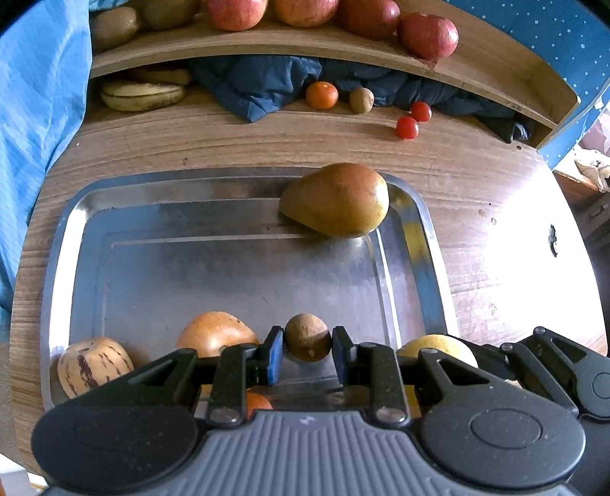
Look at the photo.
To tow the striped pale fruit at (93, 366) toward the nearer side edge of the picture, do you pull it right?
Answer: no
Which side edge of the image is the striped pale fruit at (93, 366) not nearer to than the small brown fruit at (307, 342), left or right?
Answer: right
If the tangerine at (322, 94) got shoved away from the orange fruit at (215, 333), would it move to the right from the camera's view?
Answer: yes
